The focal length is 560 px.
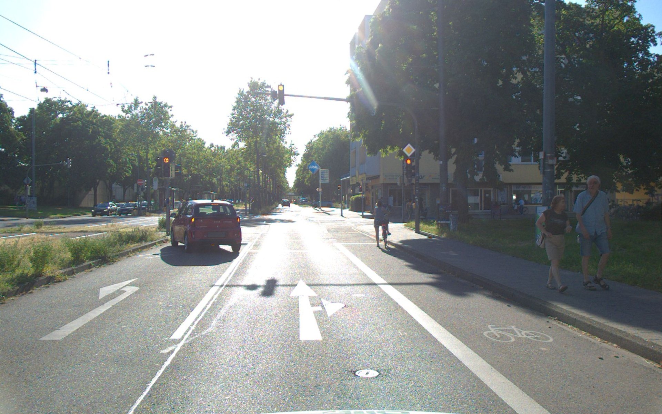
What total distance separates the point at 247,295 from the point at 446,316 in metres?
3.32

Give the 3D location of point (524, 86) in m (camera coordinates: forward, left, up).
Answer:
(24.92, -8.43, 5.01)

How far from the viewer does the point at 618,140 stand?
2604 centimetres

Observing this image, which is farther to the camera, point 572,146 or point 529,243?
point 572,146

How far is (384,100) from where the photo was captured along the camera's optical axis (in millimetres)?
25437

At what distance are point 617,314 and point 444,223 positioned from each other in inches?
714

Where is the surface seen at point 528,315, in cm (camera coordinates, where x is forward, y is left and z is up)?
(786, -270, -150)

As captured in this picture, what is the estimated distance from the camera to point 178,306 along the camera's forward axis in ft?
26.8

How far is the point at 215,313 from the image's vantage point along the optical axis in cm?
789

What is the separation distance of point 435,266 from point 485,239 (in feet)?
16.8

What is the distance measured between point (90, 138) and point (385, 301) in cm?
8009

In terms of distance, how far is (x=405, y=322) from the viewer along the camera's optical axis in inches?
287

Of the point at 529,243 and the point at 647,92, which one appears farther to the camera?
the point at 647,92

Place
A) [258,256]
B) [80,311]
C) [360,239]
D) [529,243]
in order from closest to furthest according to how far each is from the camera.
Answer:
[80,311]
[258,256]
[529,243]
[360,239]

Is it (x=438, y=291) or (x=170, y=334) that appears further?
(x=438, y=291)

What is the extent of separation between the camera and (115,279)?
10742 millimetres

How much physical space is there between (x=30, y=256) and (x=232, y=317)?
5810mm

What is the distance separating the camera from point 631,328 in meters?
6.46

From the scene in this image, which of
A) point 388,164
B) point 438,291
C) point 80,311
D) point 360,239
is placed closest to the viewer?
point 80,311

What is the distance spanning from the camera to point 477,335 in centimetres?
662

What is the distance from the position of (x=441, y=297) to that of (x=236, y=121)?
5585 centimetres

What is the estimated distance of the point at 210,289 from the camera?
961 centimetres

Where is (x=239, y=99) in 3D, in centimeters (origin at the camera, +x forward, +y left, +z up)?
(6228, 1085, 1108)
